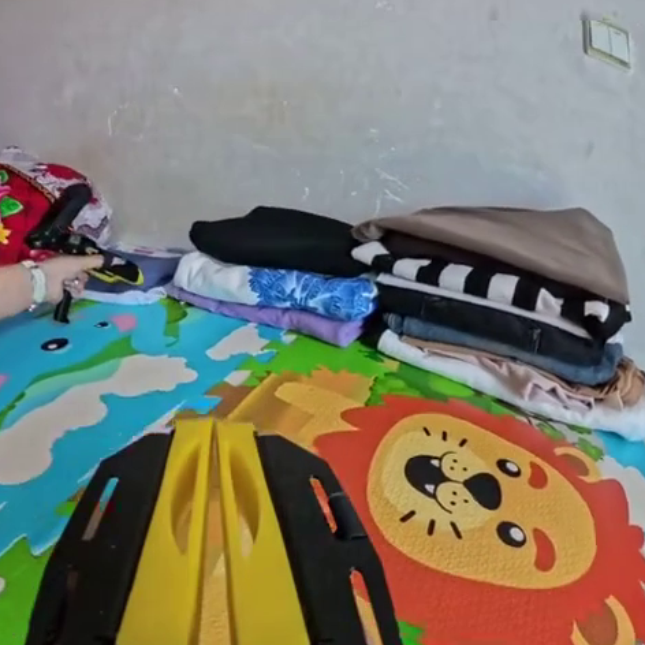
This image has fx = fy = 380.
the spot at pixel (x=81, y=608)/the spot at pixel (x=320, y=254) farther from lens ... spot at pixel (x=320, y=254)
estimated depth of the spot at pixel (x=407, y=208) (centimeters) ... 98
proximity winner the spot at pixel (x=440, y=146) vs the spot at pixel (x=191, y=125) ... spot at pixel (x=440, y=146)
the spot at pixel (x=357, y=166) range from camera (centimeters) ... 98
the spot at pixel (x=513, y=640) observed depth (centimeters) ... 23
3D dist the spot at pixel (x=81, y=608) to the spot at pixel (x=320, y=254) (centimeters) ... 68
